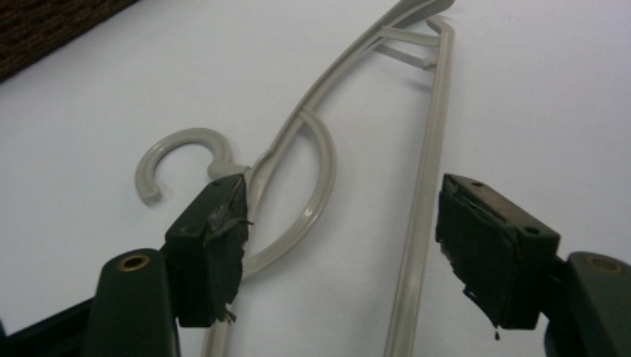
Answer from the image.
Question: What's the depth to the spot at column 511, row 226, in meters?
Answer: The depth is 0.071 meters.

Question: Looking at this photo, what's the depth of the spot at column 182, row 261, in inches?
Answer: The camera is 2.8 inches from the spot at column 182, row 261.

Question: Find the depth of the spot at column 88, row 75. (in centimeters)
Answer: About 28.3 centimeters from the camera.

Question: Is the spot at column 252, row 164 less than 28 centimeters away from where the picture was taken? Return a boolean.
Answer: true

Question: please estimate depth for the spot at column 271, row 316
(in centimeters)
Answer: The depth is 16.0 centimeters.

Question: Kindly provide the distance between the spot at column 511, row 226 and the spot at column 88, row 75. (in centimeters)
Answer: Close to 33.8 centimeters.

